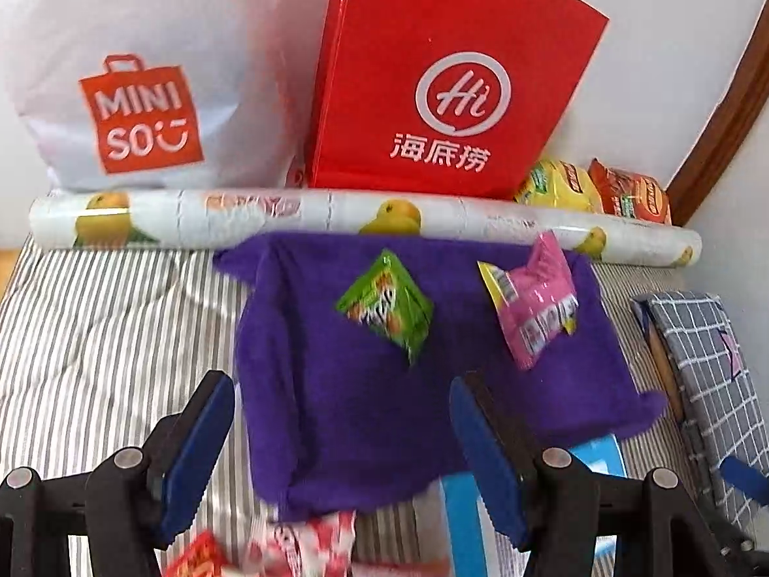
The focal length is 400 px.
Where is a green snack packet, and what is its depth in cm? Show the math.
Position in the image: (387, 305)
Endpoints: (359, 277), (429, 330)
Span in the image = sqrt((429 - 359)**2 + (330 - 277)**2) = 88 px
Actual span ~ 6.7 cm
Distance from the camera = focal length * actual span / span in the image = 400 * 6.7 / 88 = 30.5 cm
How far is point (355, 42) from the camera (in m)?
0.260
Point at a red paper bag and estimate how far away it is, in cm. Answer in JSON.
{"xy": [447, 76], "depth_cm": 28.6}
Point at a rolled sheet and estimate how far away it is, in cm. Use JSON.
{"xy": [349, 220], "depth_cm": 33.0}
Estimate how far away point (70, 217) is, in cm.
28.0
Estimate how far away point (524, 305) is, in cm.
32.5
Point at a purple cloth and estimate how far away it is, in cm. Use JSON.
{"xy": [349, 409], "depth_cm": 27.8}
